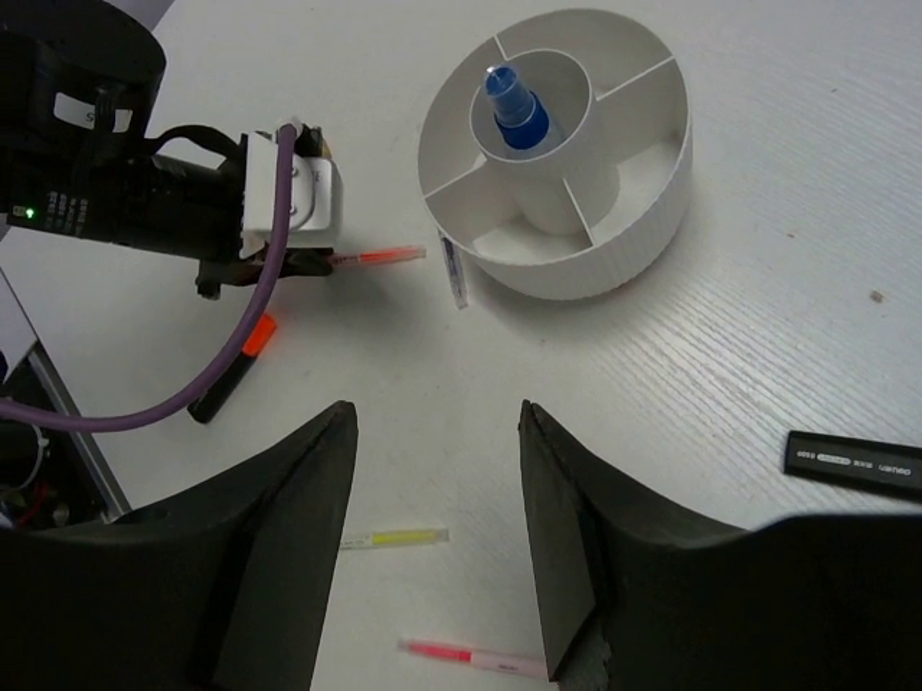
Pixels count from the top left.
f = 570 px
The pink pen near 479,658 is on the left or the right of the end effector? right
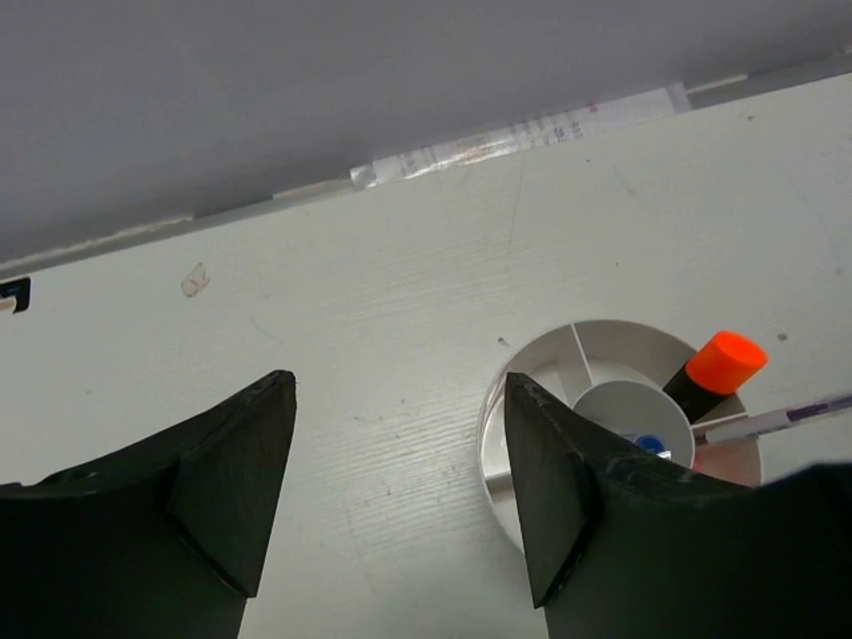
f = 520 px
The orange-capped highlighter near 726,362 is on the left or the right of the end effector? right
